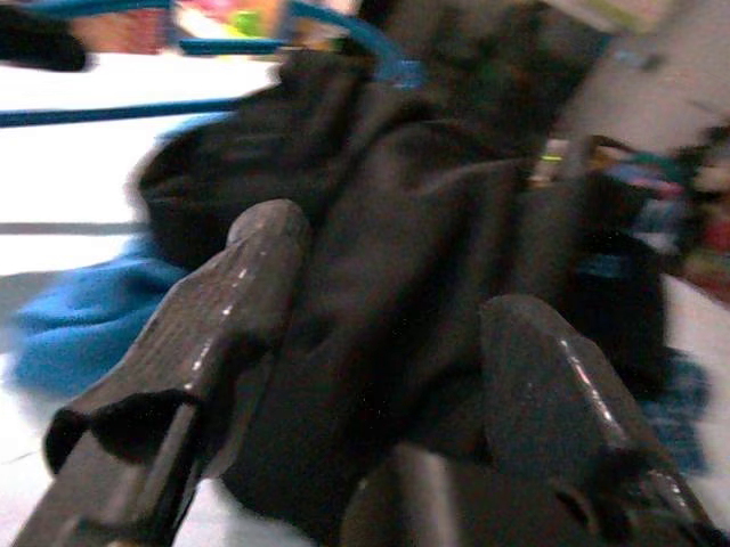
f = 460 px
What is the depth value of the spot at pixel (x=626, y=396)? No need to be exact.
69 millimetres
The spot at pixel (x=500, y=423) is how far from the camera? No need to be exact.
85 millimetres
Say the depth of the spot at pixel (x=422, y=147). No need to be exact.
220 millimetres
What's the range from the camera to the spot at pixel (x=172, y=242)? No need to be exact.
208 millimetres
